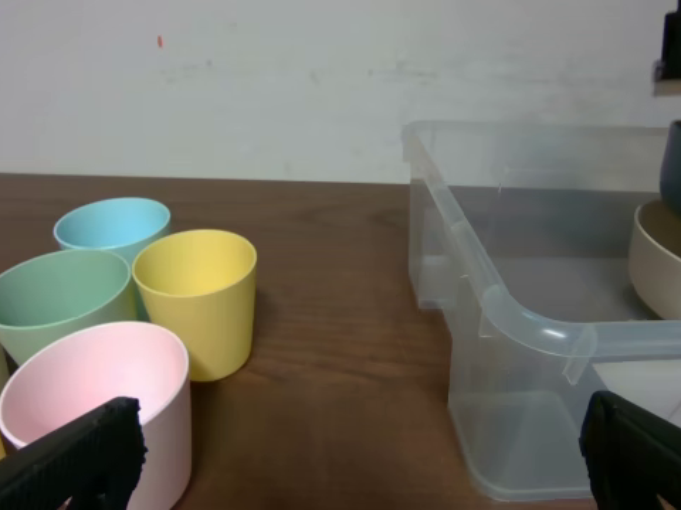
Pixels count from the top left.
- With x growing to the right, is centre_x minus the light blue cup @ (118, 225)'s x less than zero? Return JSON.
- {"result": "no"}
- Shifting the gripper to the camera's right: is that moving closer to the light blue cup @ (118, 225)? Return JSON.
- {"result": "no"}
- To hold on to the yellow cup @ (195, 268) for as long as possible while panning, which way should the camera go, right or left? Return JSON.
- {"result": "left"}
